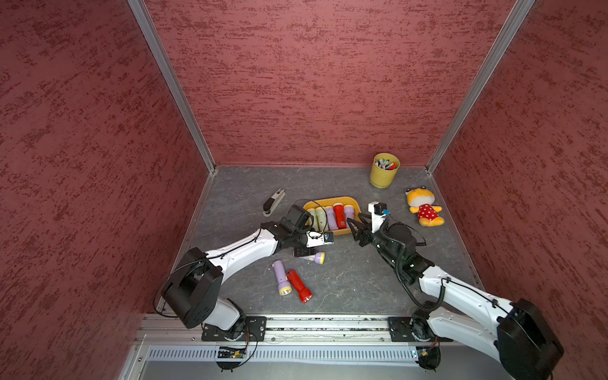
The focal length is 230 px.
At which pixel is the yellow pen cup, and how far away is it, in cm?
(384, 171), 103.4 cm
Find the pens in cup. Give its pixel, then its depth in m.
(386, 165), 1.099 m
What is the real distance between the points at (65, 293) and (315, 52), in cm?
96.8
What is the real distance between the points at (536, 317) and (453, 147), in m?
0.832
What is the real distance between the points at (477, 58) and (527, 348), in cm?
91.4
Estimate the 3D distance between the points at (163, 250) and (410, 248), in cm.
87.0
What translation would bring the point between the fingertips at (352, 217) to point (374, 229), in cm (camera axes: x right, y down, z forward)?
5.3, 2.6, -7.8
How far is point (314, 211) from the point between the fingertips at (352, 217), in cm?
23.7
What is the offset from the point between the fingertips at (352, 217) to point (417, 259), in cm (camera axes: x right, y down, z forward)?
15.1, 9.4, -16.4
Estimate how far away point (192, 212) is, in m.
1.096
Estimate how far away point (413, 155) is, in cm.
121.6
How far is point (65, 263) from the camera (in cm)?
52.6
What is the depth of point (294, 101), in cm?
96.7
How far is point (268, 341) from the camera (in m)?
0.736
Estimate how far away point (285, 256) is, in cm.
91.8
